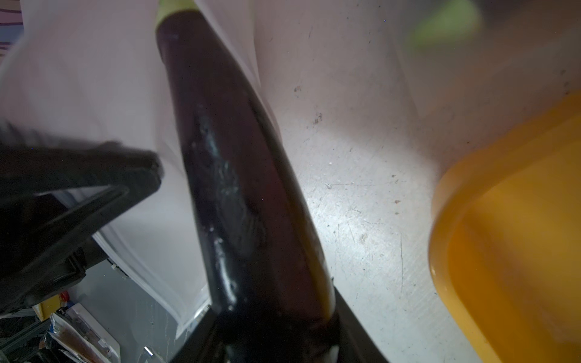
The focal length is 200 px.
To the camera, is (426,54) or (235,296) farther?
(426,54)

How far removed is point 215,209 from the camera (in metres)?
0.070

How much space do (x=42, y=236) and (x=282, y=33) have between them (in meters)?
0.190

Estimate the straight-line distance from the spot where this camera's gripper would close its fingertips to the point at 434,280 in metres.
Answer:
0.084

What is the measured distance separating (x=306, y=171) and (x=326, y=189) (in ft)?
0.081

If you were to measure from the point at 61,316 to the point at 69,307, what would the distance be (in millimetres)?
45

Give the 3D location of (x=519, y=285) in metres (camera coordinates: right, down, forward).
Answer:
(0.172, 0.070, 0.146)

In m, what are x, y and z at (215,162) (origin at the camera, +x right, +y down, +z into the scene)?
(-0.023, -0.006, 0.071)

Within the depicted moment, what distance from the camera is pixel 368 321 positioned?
0.206 meters

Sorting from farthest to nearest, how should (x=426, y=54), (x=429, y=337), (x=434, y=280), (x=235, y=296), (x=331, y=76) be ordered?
(x=429, y=337)
(x=331, y=76)
(x=426, y=54)
(x=434, y=280)
(x=235, y=296)

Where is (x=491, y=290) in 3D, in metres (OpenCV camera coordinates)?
(0.152, 0.073, 0.147)

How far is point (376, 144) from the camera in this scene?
0.530ft

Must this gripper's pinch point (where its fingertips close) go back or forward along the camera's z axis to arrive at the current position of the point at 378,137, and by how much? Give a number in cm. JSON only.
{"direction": "forward", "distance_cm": 6.5}

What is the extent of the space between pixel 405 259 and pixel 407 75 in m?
0.137

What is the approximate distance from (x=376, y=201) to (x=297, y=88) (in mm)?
113

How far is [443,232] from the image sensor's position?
3.84 inches

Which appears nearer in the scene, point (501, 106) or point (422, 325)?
point (501, 106)

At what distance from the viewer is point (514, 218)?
0.453 feet

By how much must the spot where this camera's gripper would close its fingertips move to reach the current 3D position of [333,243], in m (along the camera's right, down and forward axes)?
(0.052, 0.006, 0.105)

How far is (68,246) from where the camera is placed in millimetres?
88

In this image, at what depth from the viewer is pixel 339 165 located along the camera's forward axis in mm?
178

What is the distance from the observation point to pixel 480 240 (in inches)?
5.83

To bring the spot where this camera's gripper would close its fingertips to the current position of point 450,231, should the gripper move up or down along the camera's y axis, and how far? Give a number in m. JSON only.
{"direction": "up", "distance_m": 0.028}

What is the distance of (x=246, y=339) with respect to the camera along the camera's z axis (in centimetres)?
6.8

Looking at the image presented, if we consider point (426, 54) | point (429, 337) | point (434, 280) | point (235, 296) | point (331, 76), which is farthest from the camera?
point (429, 337)

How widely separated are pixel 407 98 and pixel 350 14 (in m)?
0.070

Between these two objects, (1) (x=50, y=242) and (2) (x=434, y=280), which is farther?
(2) (x=434, y=280)
